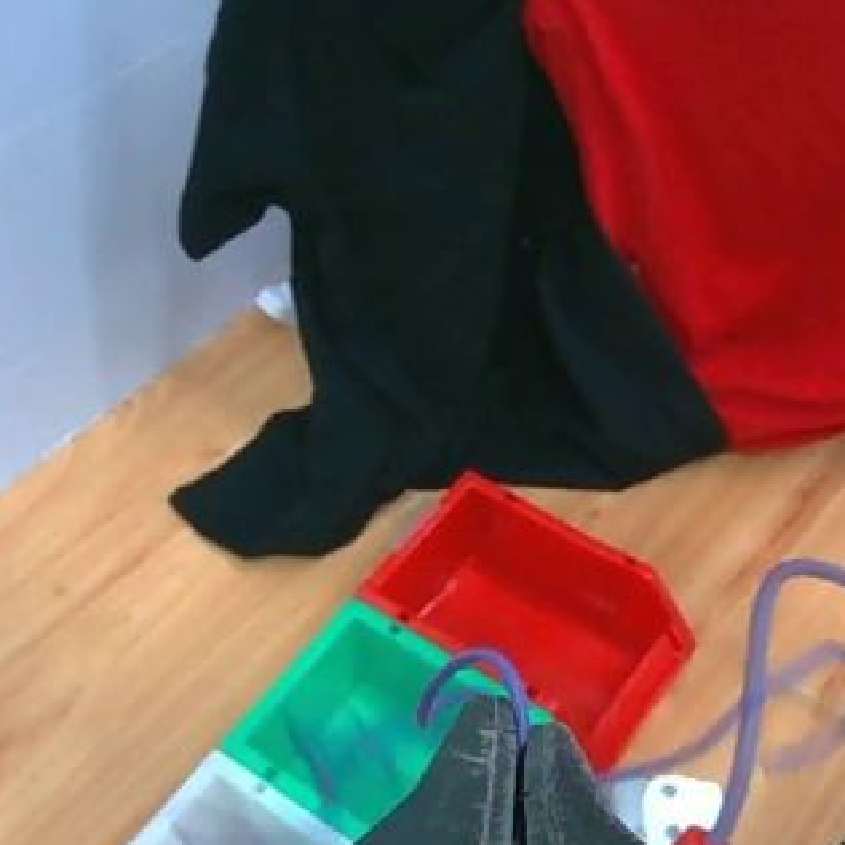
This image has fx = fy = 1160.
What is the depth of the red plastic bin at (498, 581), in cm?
72.5
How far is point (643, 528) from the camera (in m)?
0.828
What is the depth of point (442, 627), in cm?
77.1
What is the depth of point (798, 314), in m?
0.835
